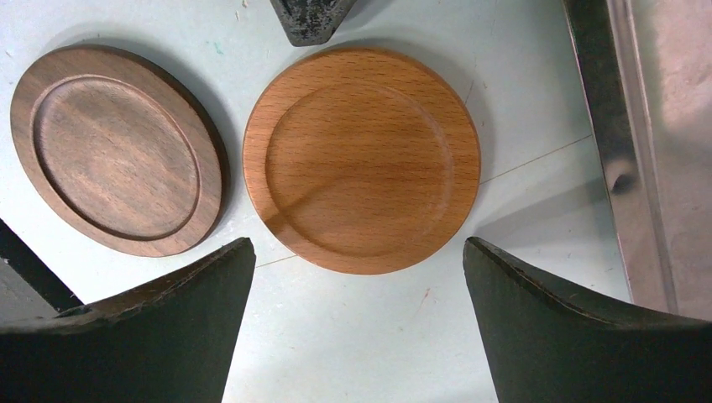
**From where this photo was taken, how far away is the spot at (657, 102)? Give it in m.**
about 0.118 m

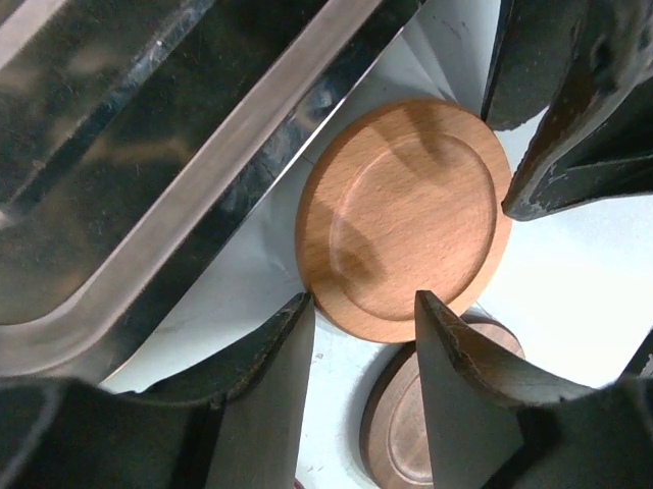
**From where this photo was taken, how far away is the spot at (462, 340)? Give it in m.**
about 0.094 m

